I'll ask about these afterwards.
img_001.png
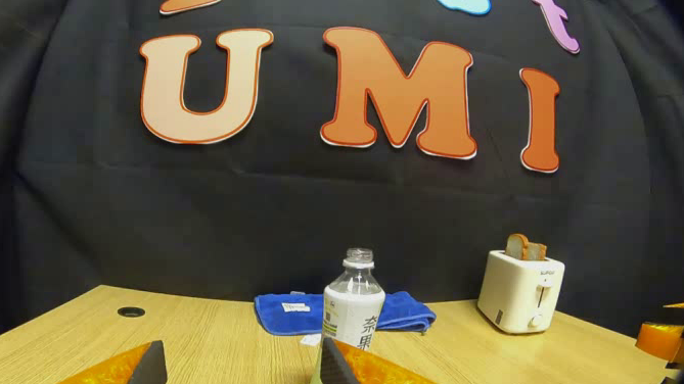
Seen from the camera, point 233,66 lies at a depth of 65.8 centimeters.
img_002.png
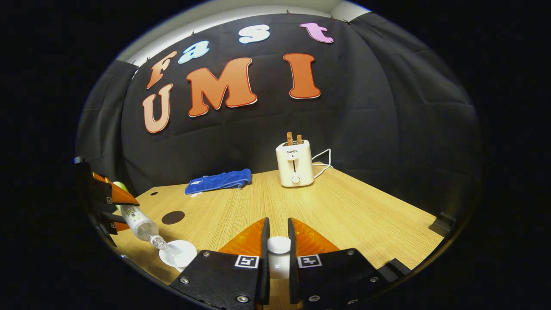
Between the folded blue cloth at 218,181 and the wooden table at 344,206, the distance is 55.7 centimeters.
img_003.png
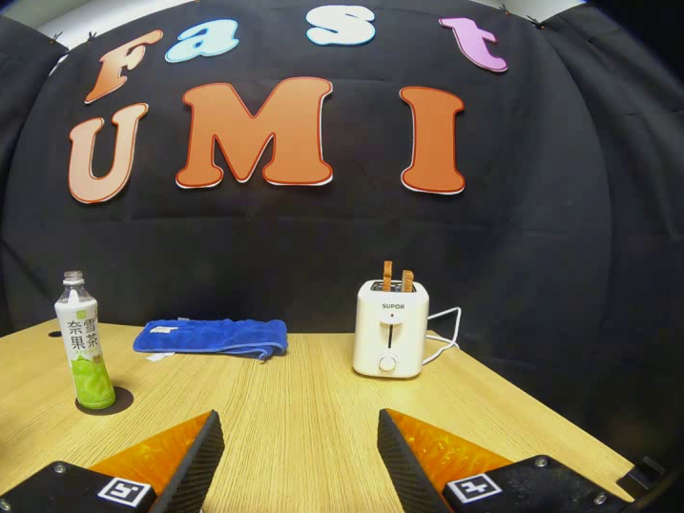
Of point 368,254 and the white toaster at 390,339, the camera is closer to the white toaster at 390,339.
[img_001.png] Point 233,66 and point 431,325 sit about 77.8 centimeters from each other.
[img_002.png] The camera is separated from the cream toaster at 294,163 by 46.5 centimeters.
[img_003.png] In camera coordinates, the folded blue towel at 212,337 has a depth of 58.4 centimeters.
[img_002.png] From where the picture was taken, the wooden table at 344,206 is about 30.0 centimeters away.
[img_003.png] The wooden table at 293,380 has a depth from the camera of 47.0 centimeters.
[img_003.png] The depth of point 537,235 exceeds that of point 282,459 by 41.3 centimeters.
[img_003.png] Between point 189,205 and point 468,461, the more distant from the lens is point 189,205.
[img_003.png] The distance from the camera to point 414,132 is 67.3 centimeters.
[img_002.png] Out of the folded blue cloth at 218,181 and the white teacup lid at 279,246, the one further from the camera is the folded blue cloth.
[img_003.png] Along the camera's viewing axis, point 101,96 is 57.9 centimeters out.
